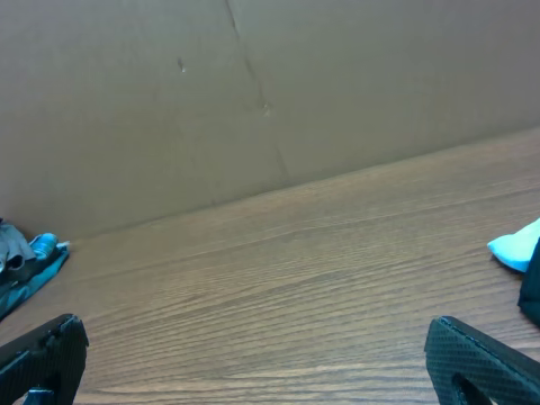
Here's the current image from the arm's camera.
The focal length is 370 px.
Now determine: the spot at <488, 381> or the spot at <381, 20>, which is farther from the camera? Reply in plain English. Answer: Of the spot at <488, 381> and the spot at <381, 20>, the more remote from the camera is the spot at <381, 20>.
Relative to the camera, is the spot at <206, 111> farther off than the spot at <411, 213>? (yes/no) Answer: Yes.
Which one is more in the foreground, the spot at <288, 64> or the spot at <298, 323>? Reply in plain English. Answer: Of the spot at <288, 64> and the spot at <298, 323>, nearest the camera position is the spot at <298, 323>.
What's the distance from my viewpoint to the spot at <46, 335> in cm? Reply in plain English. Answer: The distance between the lens and the spot at <46, 335> is 7.6 cm.
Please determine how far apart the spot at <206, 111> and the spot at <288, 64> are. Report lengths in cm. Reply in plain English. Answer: The spot at <288, 64> lies at a distance from the spot at <206, 111> of about 15.3 cm.
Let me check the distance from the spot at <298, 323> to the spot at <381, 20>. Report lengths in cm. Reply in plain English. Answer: The straight-line distance between the spot at <298, 323> and the spot at <381, 20> is 43.3 cm.
